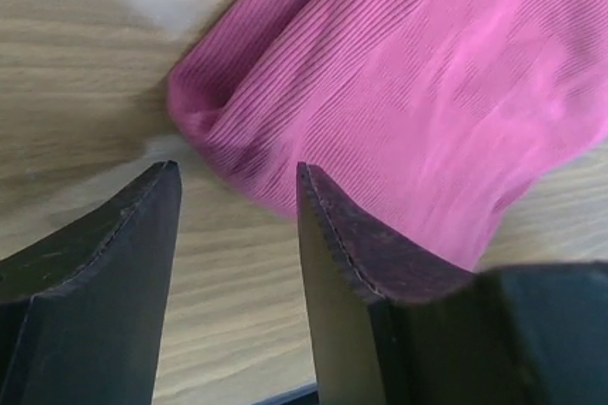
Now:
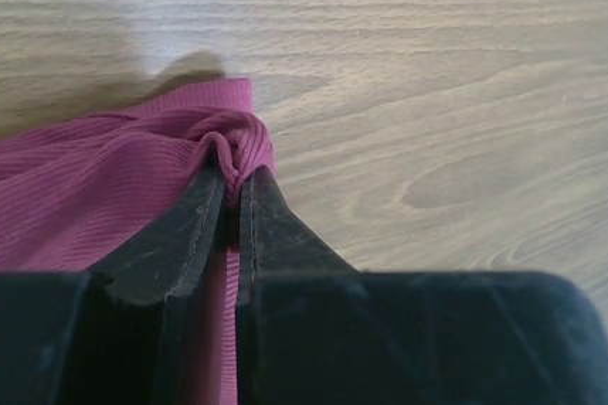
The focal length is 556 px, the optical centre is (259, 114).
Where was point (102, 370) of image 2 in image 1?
on the gripper
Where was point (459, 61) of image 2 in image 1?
out of view
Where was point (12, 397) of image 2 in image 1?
on the gripper
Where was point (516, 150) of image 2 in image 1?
out of view
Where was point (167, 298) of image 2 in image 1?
on the gripper
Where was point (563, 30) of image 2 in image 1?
out of view
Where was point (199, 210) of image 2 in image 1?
on the gripper
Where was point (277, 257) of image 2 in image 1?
on the gripper
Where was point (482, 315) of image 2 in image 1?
on the gripper
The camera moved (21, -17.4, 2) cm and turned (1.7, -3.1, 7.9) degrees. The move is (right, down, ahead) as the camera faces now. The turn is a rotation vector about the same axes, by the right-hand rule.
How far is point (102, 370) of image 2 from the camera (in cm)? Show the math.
Same point in image 1: it moves with the camera, so can't triangulate
Depth by eye ≈ 4.7 cm
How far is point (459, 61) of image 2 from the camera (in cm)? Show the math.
Same point in image 1: out of view, so can't triangulate
Depth by eye ≈ 26.9 cm
